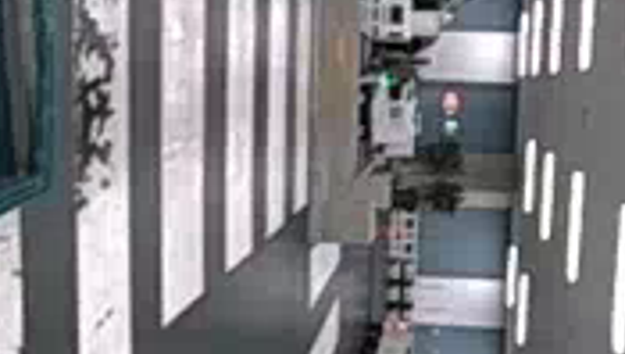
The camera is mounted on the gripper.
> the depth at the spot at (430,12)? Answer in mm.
Around 9758 mm.
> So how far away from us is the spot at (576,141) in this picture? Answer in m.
Around 8.599 m.
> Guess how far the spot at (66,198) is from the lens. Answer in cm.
Around 240.9 cm.
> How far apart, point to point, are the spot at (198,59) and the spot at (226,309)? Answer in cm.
Around 142.3 cm.
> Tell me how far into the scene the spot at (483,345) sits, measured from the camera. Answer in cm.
Around 1409.8 cm.
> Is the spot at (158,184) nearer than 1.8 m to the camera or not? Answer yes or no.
No.
